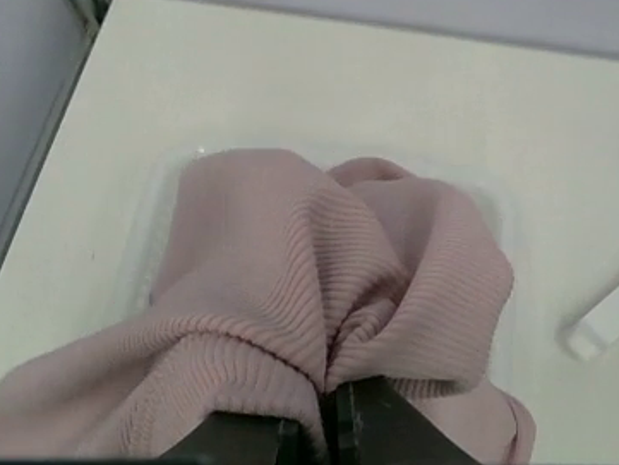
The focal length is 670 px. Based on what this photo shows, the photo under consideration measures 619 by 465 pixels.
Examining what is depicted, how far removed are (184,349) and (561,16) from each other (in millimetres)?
582

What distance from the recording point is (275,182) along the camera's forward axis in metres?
0.134

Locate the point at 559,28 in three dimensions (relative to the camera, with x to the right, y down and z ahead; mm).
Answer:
(228, -186, 605)

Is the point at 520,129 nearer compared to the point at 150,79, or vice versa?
the point at 520,129

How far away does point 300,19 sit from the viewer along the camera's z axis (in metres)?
0.671

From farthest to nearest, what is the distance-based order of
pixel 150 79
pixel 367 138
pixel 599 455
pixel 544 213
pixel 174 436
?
pixel 150 79
pixel 367 138
pixel 544 213
pixel 599 455
pixel 174 436

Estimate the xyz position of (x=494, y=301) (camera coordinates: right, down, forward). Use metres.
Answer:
(0.037, 0.014, 0.131)

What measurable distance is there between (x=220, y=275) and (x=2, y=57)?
0.584 m

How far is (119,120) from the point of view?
64.0 centimetres

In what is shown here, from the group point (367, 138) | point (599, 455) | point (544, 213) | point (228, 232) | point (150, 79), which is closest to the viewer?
point (228, 232)

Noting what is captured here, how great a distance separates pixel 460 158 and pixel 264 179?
0.484 metres

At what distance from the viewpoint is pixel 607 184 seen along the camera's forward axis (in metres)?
0.570

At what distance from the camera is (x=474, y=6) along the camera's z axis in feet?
1.987

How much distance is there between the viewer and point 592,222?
1.829 feet

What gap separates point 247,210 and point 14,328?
50.1 centimetres

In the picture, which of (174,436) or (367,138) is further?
(367,138)

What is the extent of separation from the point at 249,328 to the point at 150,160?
1.766ft

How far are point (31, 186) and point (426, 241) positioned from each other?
0.599 m

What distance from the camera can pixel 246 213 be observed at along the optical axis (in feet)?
0.421

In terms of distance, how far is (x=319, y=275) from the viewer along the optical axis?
12.5cm

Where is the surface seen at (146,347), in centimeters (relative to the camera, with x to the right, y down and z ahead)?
(-2.8, 2.0, 11.6)

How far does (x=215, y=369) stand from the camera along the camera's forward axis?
100mm

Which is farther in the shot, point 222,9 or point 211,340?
point 222,9
